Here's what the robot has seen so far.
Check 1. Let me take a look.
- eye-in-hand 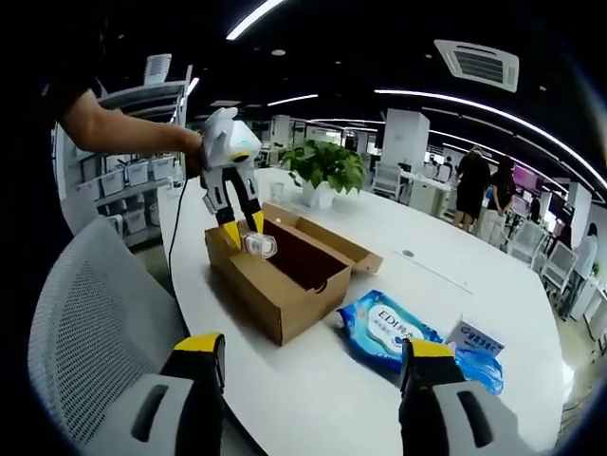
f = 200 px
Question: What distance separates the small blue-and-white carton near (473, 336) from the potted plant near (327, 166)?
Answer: Around 29 inches

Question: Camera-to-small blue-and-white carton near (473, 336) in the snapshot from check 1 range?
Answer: Around 10 inches

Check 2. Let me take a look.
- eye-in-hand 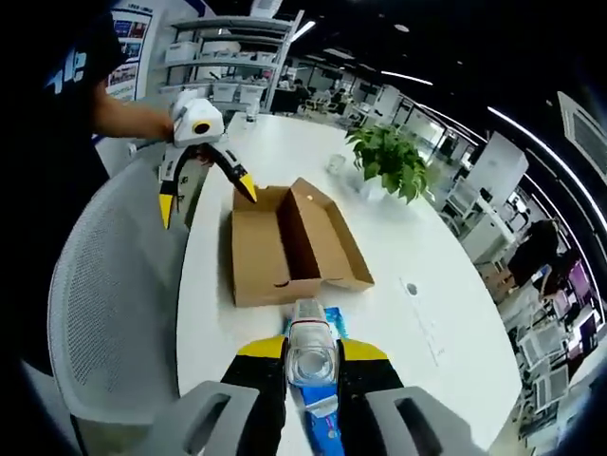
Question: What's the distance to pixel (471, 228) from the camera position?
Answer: Around 98 inches

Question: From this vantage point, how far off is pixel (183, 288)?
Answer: Around 13 inches

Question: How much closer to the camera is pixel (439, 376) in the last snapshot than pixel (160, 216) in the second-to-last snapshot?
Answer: 13 inches

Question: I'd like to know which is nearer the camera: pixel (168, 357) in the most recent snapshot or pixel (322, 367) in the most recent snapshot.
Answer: Pixel (322, 367) in the most recent snapshot

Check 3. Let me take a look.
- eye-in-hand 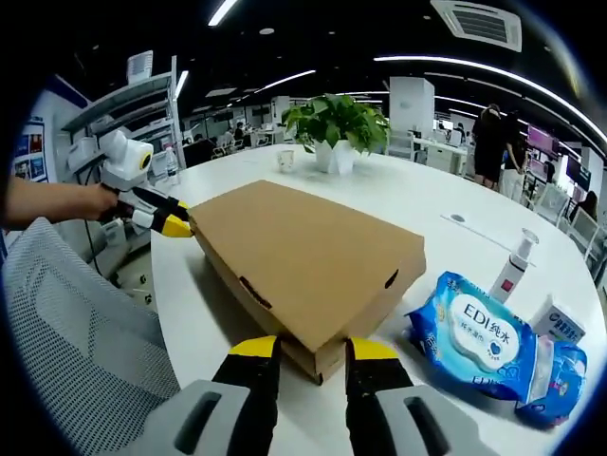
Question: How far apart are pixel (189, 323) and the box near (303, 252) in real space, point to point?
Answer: Around 7 inches

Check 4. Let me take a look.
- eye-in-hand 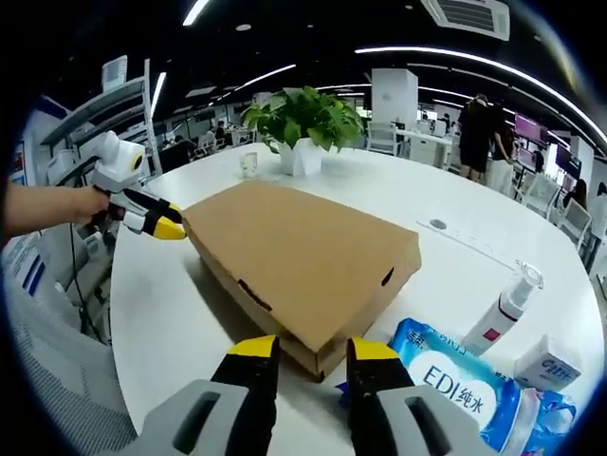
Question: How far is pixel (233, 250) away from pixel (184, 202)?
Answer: Around 21 inches

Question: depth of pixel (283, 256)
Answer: Around 6 inches

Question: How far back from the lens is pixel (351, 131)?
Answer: Around 21 inches

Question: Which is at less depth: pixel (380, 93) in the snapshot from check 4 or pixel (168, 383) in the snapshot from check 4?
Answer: Pixel (168, 383) in the snapshot from check 4

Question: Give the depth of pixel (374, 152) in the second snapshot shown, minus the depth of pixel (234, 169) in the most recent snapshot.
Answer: -6 inches

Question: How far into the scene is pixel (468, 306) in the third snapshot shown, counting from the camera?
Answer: Around 7 inches

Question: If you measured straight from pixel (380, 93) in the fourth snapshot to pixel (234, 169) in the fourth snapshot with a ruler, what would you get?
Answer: Around 205 inches

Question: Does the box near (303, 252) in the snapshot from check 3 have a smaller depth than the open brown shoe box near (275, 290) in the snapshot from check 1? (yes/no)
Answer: Yes

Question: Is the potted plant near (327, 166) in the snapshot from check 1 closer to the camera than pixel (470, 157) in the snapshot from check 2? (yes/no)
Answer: Yes

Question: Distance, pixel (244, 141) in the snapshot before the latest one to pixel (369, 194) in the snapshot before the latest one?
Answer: Around 224 inches

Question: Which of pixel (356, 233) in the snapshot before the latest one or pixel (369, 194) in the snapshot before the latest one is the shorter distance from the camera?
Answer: Pixel (356, 233) in the snapshot before the latest one

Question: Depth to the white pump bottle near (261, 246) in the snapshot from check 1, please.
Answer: Around 10 inches

